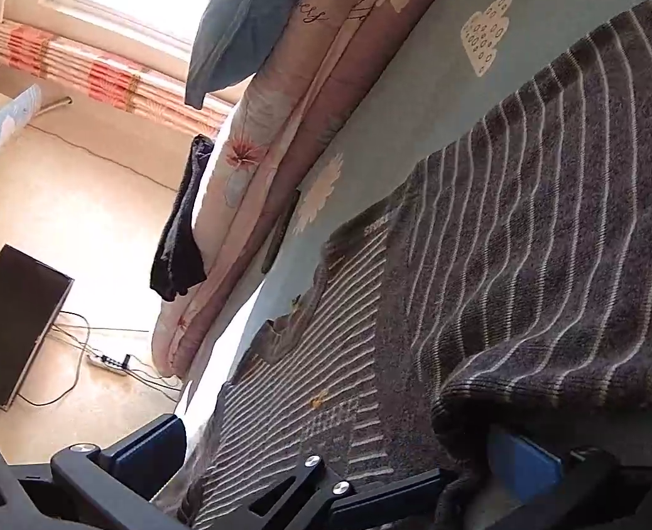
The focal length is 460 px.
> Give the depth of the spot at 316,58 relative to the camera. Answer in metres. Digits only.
0.756
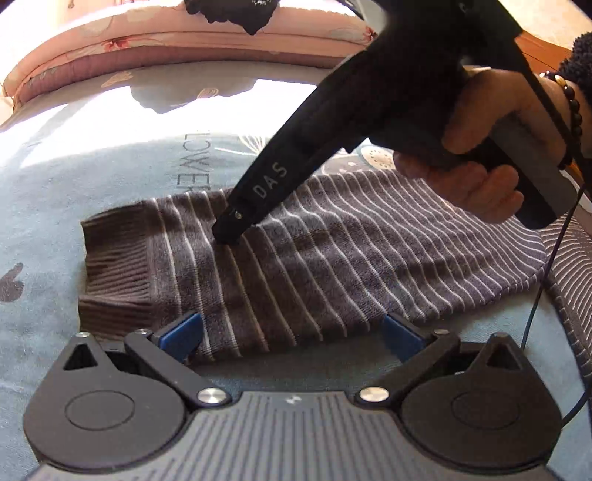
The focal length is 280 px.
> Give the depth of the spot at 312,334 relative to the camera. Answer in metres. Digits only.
0.147
